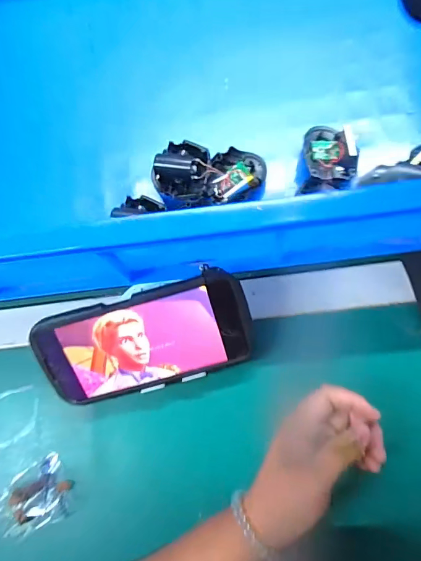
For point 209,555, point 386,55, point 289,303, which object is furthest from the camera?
point 386,55

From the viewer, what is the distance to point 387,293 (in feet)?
1.138

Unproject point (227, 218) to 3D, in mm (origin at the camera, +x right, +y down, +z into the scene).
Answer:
(12, -38, 264)

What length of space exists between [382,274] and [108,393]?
27.3 centimetres

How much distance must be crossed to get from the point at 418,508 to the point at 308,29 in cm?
46.9

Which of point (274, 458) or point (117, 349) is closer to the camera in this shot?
point (274, 458)

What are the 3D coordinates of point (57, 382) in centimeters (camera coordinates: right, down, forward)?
(-12.8, 8.9, 31.6)

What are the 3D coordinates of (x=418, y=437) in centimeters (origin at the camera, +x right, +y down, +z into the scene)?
(18.2, 14.0, 31.4)

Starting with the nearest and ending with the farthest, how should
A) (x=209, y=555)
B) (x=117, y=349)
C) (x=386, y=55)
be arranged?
(x=209, y=555) < (x=117, y=349) < (x=386, y=55)

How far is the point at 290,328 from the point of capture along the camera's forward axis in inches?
13.84

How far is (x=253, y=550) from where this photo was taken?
24.0cm

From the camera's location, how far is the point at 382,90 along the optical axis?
0.400 meters

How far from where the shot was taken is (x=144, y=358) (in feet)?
1.036

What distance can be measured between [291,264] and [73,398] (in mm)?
227

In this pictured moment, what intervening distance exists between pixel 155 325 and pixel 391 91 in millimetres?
327

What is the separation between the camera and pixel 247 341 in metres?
0.314

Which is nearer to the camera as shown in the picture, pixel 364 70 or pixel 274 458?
pixel 274 458

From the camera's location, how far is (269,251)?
0.337m

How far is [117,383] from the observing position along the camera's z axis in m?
0.321

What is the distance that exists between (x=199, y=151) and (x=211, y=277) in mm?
146

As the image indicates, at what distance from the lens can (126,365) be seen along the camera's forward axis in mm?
316

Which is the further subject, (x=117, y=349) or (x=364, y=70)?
(x=364, y=70)

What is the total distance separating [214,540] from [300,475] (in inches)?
3.17
